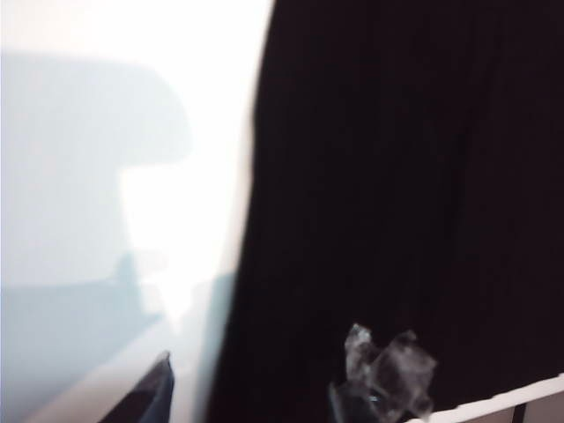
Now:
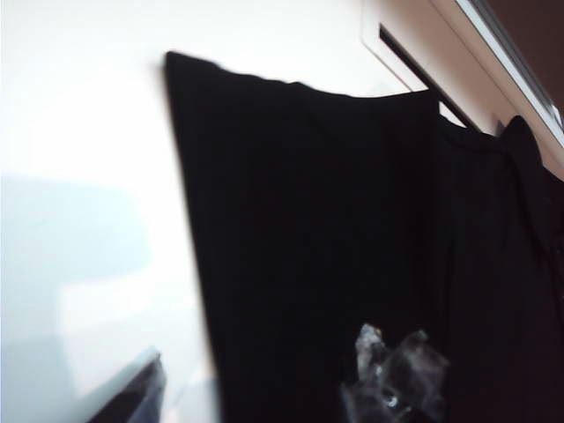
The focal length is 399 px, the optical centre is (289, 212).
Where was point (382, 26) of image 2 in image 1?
out of view
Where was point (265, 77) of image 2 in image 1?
out of view
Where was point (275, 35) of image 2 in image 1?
out of view
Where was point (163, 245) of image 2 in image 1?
out of view
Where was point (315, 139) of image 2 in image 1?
out of view
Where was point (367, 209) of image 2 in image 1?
out of view
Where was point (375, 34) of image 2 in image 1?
out of view
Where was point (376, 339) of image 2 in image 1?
moved
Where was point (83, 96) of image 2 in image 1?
out of view
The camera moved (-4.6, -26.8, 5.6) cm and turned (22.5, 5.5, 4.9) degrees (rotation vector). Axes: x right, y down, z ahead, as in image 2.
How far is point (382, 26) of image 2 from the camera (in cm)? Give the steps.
Same point in image 1: out of view, so can't triangulate
Estimated depth ~ 23.0 cm
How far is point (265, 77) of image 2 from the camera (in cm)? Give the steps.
Same point in image 1: out of view, so can't triangulate
Estimated depth ~ 15.2 cm
